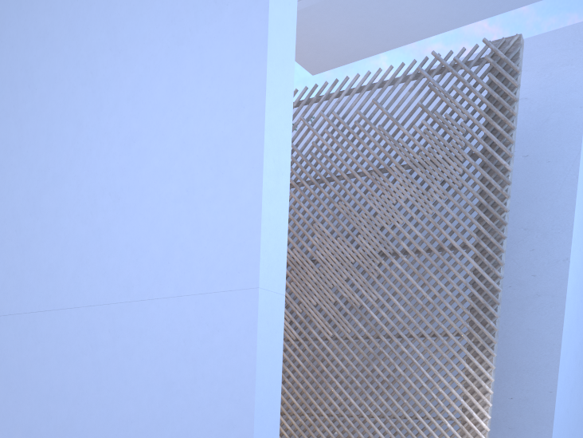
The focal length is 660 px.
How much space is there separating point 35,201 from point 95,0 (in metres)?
0.95

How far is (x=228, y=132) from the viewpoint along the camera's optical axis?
309cm

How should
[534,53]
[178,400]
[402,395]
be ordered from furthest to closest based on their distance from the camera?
[534,53]
[402,395]
[178,400]

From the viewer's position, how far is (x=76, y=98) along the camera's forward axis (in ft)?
12.2

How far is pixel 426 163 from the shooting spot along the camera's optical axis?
22.7 feet

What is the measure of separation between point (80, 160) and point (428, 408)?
16.5 ft

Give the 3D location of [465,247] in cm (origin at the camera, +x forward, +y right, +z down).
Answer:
(662, 160, 27)

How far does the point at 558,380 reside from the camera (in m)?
6.70

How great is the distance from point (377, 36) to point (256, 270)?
405 centimetres

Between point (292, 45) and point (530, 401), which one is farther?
point (530, 401)

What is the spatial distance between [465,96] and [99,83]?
410 centimetres

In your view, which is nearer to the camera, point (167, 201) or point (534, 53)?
point (167, 201)

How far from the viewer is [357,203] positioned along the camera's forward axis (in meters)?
7.13

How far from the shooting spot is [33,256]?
3.73m

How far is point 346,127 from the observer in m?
7.39

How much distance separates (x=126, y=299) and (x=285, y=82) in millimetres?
1144

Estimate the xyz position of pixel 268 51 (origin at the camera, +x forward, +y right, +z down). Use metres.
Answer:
(3.07, -0.10, -0.59)

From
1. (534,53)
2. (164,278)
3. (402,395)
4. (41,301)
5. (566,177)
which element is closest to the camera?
(164,278)

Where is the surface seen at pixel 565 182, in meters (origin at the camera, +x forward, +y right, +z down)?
(7.25, 2.64, -0.28)

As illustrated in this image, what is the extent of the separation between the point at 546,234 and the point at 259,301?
512cm

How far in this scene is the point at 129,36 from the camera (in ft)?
11.7

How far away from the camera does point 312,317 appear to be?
7031 mm
